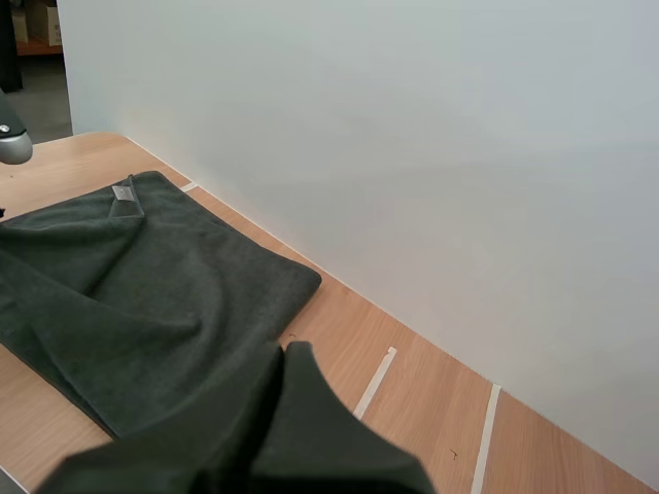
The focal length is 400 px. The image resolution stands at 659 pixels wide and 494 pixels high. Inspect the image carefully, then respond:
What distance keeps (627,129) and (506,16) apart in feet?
0.534

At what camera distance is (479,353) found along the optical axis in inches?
23.59

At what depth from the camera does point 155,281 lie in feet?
1.739

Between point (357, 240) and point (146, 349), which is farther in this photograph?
point (357, 240)

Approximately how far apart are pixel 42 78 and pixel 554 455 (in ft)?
8.945

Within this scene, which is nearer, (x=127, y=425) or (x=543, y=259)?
(x=127, y=425)

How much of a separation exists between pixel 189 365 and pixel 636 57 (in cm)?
55.0

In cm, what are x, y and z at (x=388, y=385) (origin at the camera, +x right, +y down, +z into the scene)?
(7.5, 18.4, 54.4)

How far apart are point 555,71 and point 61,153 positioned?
28.56 inches

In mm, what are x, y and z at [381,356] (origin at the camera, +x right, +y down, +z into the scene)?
(69, 153, 578)

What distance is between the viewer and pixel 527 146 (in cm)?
43.7

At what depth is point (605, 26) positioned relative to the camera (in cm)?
36.0

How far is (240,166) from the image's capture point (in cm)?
65.3

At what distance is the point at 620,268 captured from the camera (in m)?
0.449

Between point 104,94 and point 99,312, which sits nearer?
point 99,312

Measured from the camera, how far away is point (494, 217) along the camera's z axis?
49.3cm

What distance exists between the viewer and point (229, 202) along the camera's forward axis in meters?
0.706

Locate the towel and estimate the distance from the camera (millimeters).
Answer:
(145, 288), 516 millimeters
